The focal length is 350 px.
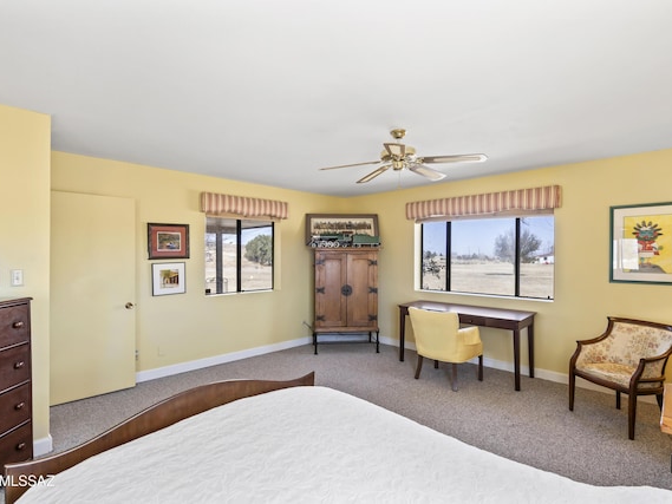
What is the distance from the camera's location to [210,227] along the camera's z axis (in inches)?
179

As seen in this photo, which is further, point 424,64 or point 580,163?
point 580,163

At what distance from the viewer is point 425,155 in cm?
340

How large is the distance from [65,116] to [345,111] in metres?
1.99

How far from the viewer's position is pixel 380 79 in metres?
1.98

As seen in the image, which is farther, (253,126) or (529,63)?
(253,126)

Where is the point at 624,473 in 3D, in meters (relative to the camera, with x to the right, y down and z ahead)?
(1.87, 1.44, 2.32)

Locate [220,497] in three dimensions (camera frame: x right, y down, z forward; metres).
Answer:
(-0.33, 0.69, 0.99)

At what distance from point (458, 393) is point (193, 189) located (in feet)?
12.3

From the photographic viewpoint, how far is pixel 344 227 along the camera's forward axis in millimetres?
5417

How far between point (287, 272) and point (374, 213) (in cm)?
167

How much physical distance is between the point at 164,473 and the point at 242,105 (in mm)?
2084

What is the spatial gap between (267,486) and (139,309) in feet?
11.2

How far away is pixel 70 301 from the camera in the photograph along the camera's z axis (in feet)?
10.9

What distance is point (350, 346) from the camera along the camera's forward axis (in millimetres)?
5317

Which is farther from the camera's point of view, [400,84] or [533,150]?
[533,150]

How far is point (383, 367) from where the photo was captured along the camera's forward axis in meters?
4.38

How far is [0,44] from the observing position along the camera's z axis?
163 centimetres

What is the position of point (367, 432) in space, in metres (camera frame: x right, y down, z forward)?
(0.12, 0.70, 1.37)

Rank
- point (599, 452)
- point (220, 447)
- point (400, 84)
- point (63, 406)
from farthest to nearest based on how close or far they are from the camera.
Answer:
point (63, 406), point (599, 452), point (400, 84), point (220, 447)

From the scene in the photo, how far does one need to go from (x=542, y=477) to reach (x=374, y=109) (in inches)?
83.8

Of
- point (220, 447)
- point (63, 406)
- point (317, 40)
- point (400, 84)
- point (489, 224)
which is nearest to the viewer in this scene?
point (220, 447)

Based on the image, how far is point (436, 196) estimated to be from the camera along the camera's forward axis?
4863 millimetres
